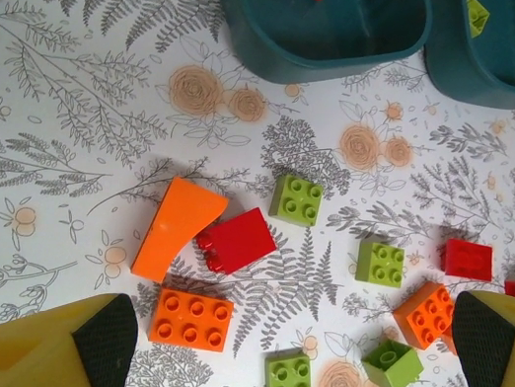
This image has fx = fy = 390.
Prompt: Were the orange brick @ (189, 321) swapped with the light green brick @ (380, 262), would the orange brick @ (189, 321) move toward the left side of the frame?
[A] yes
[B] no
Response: [B]

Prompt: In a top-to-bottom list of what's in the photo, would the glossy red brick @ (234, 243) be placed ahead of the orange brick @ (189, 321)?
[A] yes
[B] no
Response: [A]

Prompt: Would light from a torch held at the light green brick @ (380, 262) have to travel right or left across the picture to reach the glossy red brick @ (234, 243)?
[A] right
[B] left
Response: [B]

